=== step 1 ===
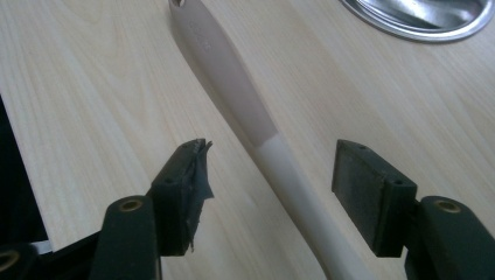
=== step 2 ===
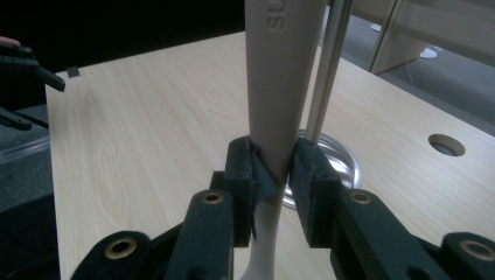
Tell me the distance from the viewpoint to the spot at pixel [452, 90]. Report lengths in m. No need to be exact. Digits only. 1.80
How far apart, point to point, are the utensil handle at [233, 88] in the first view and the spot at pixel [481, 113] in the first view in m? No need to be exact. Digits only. 0.17
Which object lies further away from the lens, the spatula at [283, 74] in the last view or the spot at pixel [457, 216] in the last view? spot at pixel [457, 216] in the last view
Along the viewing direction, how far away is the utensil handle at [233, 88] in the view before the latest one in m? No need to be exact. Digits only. 0.16
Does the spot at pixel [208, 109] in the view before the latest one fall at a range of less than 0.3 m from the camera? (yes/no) Yes.
